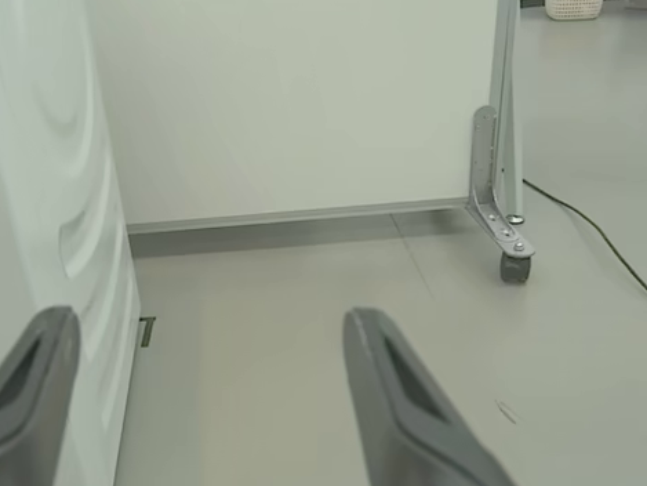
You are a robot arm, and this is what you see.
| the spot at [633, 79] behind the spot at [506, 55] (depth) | 1090 millimeters. |
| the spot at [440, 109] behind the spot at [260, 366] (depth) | 220 millimeters. |
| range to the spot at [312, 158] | 1133 millimeters. |
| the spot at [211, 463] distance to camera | 752 millimeters. |
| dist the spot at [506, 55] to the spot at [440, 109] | 118 millimeters. |
